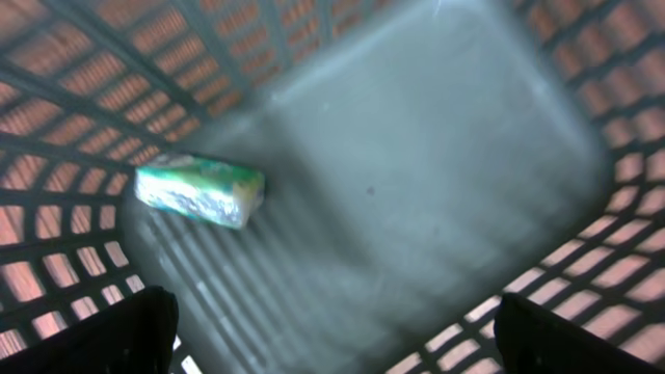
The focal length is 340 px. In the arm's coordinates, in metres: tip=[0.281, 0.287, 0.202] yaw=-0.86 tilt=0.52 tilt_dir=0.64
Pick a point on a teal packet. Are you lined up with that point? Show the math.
Teal packet: at (194, 186)
Spot straight below the gripper: (322, 244)
Offset right in the image ≈ -0.083 m
Offset up in the image ≈ 0.041 m
Image right, in the arm's axes = (cos(yaw), sin(yaw)) = (cos(-0.86), sin(-0.86)) = (0.652, -0.758)
Image up, in the arm's axes = (-sin(yaw), cos(yaw)) = (0.758, 0.652)
Move = offset right × image right + offset up × image up = -0.083 × (0.652, -0.758) + 0.041 × (0.758, 0.652) = (-0.023, 0.090) m
New position = tip + move = (0.281, 0.287) + (-0.023, 0.090) = (0.258, 0.377) m
Distance to move = √((-0.023)² + 0.090²) = 0.093 m
Lined up (within 0.02 m)? 0.093 ≥ 0.02, so no
